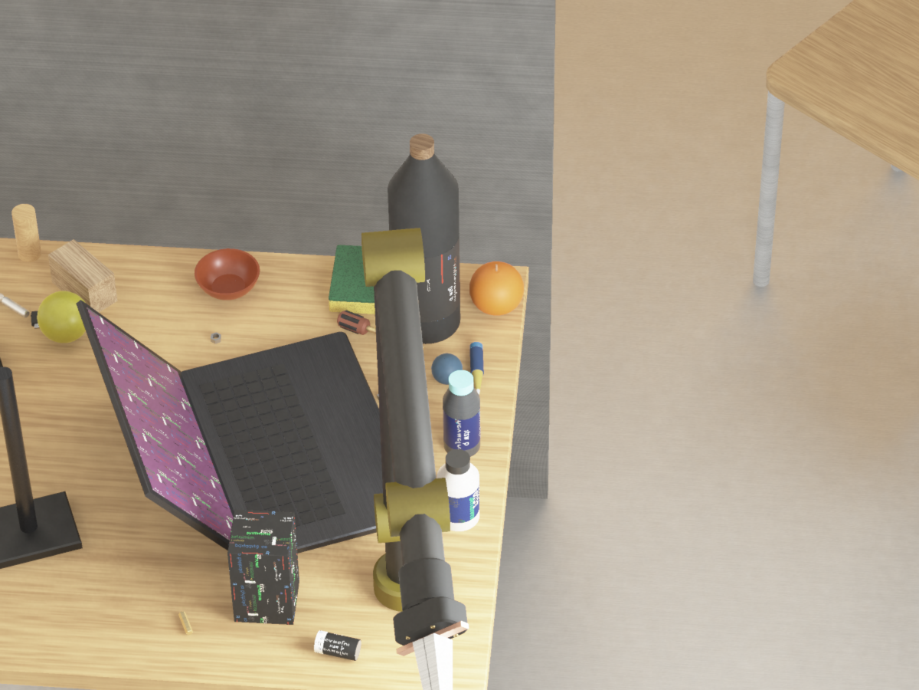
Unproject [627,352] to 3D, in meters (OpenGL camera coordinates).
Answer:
(0.278, -0.012, -5.212)

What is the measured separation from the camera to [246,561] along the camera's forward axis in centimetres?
365.1

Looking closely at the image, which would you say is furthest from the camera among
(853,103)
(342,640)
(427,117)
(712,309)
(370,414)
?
(712,309)

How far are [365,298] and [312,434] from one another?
0.754 ft

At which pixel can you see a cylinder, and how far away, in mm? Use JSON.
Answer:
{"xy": [26, 232], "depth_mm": 4114}

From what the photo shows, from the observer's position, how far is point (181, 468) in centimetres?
377.8

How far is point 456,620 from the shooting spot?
10.649ft

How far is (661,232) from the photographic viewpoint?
540.5cm

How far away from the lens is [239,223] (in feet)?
15.123

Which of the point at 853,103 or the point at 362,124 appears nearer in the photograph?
the point at 362,124

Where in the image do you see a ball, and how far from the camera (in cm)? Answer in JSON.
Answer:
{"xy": [445, 367], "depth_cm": 396.6}

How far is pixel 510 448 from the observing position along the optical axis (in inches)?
154.72

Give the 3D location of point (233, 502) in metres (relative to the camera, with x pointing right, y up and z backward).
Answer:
(-0.276, -0.192, -3.847)

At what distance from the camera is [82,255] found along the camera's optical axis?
4088 millimetres

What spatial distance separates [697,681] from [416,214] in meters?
1.167

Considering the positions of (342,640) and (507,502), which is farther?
(507,502)

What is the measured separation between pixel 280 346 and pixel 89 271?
26.9 cm

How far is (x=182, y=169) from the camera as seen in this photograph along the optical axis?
454.1 cm

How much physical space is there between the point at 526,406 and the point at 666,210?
2.391ft
